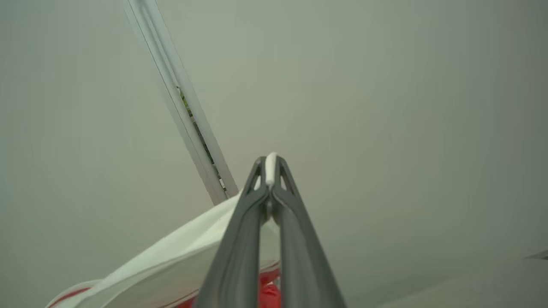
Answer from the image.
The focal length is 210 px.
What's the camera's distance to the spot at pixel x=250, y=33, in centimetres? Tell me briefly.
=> 43.1 cm, roughly.
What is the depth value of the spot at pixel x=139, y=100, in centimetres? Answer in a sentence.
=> I'd estimate 45.2 cm.
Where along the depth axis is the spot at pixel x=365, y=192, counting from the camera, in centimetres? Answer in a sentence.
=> It's about 49.5 cm away.
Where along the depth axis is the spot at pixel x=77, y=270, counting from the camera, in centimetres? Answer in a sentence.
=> The spot at pixel x=77, y=270 sits about 55.4 cm away.
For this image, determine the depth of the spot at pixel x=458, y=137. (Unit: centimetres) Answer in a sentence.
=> Its depth is about 46.3 cm.
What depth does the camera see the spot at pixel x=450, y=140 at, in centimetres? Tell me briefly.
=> 46.4 cm, roughly.
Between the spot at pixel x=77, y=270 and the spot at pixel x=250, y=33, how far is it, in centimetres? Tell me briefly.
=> Roughly 77.1 cm in a straight line.
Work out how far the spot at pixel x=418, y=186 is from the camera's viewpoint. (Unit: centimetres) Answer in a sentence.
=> It's 48.9 cm away.
